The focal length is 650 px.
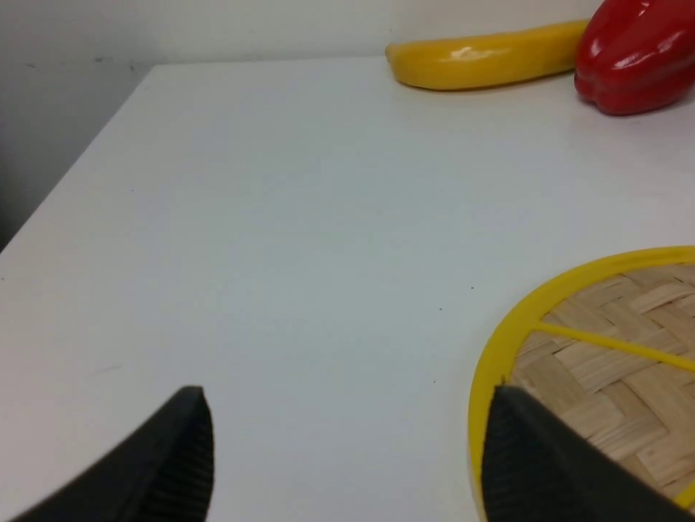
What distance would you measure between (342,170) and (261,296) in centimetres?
12.2

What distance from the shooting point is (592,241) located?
0.350m

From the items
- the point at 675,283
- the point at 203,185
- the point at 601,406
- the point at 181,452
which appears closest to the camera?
the point at 181,452

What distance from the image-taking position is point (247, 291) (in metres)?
0.342

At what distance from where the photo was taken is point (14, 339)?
0.328m

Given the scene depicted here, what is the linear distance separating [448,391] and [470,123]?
231 millimetres

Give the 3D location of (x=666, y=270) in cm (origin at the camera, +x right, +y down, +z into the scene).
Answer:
(14.8, 0.4, 30.7)

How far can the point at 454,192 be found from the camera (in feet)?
1.294

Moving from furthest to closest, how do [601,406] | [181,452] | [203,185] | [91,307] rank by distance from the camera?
1. [203,185]
2. [91,307]
3. [601,406]
4. [181,452]

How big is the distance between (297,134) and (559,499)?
15.87 inches

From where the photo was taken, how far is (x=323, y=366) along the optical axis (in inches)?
11.78

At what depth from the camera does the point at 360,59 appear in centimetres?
55.2

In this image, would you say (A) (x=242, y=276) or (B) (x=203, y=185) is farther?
(B) (x=203, y=185)

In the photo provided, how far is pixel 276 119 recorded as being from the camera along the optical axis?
1.591 feet

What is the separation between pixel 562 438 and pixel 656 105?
40.1 centimetres

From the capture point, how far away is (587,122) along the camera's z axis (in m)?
0.441

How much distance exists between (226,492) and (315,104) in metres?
0.321

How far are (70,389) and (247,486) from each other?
0.103 metres

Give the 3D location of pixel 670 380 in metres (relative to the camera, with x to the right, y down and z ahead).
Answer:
(0.123, 0.046, 0.253)

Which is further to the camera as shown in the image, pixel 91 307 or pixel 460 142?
pixel 460 142

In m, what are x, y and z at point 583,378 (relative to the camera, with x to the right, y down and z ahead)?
(0.093, 0.046, 0.261)

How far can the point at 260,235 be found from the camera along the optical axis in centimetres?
37.8
